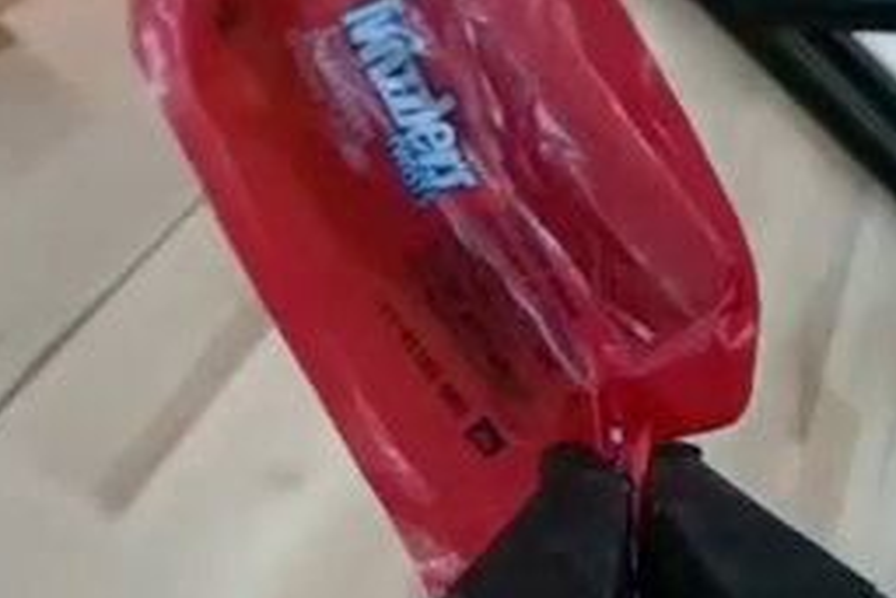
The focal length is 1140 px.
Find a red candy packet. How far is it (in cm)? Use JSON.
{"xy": [425, 113], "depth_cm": 12.1}
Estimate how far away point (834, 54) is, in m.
0.678
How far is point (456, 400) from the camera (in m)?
0.118
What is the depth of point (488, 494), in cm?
11.7
